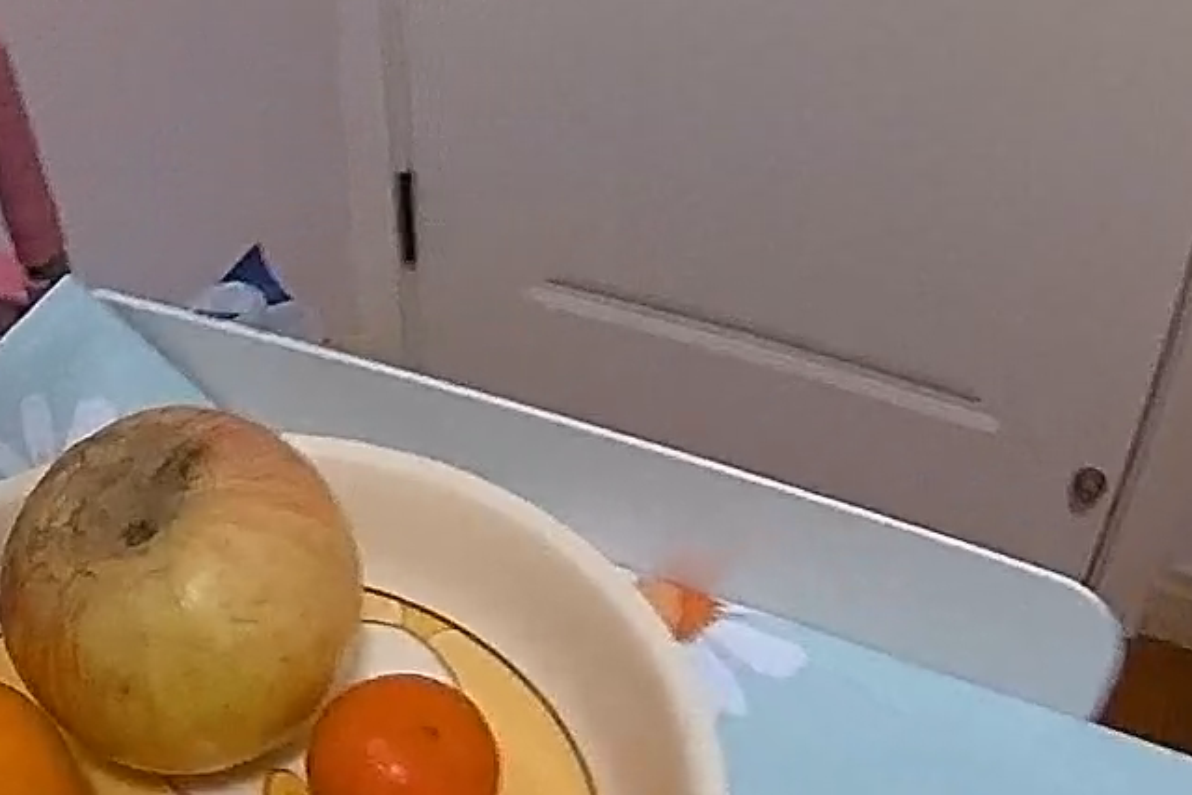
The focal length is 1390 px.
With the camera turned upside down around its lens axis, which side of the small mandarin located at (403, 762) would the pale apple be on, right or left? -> right
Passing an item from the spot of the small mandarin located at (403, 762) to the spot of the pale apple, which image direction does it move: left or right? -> left
